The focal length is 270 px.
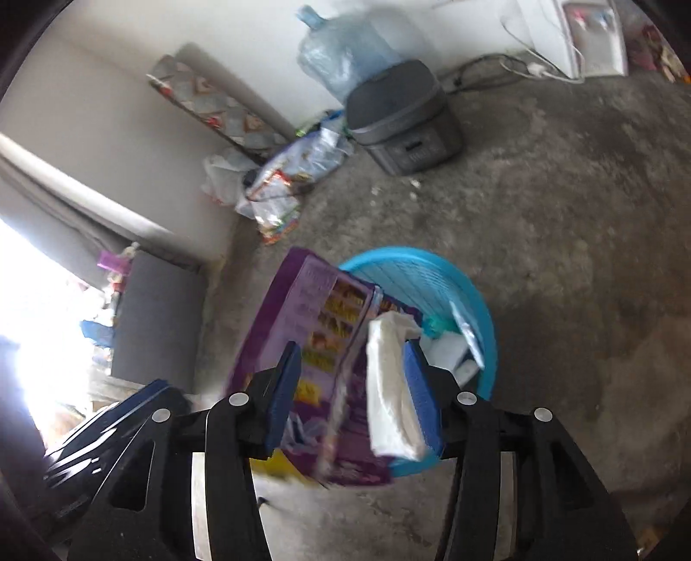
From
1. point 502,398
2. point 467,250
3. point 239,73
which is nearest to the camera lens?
point 502,398

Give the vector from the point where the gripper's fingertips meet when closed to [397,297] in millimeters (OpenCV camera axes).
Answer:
(64, -16, 253)

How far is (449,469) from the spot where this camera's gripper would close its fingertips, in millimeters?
385

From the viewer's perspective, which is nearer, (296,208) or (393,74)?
(393,74)

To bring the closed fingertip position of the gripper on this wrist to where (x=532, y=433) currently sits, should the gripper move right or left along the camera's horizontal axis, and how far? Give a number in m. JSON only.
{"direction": "right", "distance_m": 0.050}

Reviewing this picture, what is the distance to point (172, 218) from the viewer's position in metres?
0.92

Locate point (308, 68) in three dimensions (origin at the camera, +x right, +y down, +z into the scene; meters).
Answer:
(-0.140, -0.675, 0.617)

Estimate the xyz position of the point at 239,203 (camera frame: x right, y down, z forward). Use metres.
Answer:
(-0.467, -0.335, 0.991)

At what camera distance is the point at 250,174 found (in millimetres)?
985

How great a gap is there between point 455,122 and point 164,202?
1.11 meters

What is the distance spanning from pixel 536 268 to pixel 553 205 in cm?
14.1

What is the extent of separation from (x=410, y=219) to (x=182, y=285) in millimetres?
1025

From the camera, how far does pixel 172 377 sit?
87.6cm

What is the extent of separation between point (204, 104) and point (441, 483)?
1395 mm

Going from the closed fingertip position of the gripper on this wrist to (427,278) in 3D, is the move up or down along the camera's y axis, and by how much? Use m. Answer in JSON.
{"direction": "up", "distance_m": 0.043}

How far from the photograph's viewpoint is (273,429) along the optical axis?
6.5 centimetres

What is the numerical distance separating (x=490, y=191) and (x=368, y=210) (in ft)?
1.02

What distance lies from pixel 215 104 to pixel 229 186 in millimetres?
383

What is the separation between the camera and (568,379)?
0.940 ft

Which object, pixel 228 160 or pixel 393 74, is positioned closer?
pixel 393 74

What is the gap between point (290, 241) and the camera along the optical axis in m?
0.82

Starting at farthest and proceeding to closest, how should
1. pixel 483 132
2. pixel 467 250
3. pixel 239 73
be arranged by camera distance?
1. pixel 239 73
2. pixel 483 132
3. pixel 467 250

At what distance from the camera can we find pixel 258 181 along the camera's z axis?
3.049 feet

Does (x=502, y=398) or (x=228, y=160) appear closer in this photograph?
(x=502, y=398)

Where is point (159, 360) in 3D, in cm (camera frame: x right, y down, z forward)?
(-80.3, 31.6, 85.1)

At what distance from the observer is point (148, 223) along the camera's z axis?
2.817ft

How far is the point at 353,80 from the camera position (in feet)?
2.04
